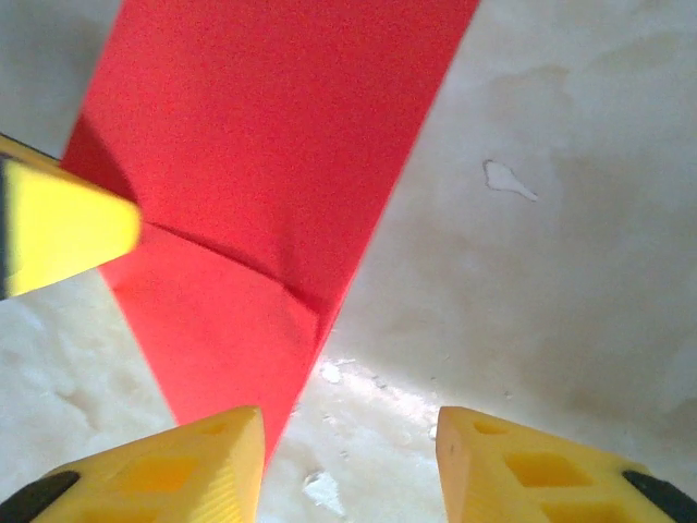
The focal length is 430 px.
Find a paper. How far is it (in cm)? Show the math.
Position in the image: (263, 163)
Edge pixels: (84, 102), (373, 233)
Span in the image = √((373 - 84)² + (233 - 102)²) = 317 px
True span ≈ 10.6 cm
Distance from the camera = focal length · true span / span in the image = 430 · 10.6 / 317 = 14.4 cm
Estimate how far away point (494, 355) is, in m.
0.122
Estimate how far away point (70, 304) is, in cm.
17.4
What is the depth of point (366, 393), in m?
0.136
